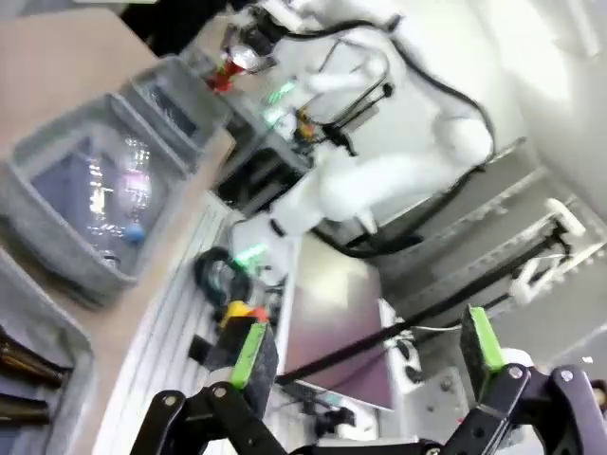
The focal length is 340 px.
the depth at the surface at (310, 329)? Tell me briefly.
From where the picture was taken, the surface at (310, 329) is about 0.915 metres away.

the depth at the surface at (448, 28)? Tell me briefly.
From where the picture was taken, the surface at (448, 28) is about 2.549 metres away.

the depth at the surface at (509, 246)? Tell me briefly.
From where the picture was taken, the surface at (509, 246) is about 2.744 metres away.

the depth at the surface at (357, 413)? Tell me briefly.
From where the picture was taken, the surface at (357, 413) is about 0.805 metres away.

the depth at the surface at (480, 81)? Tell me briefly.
From where the picture was taken, the surface at (480, 81) is about 2.818 metres away.

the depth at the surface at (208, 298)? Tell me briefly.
From where the picture was taken, the surface at (208, 298) is about 0.760 metres away.

